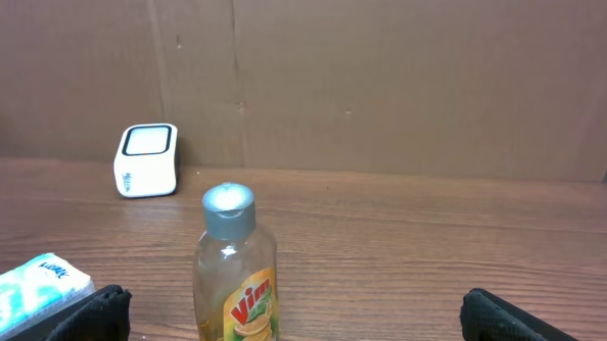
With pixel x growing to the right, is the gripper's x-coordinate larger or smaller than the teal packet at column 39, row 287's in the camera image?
larger
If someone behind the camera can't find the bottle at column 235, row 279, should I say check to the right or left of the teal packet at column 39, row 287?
right
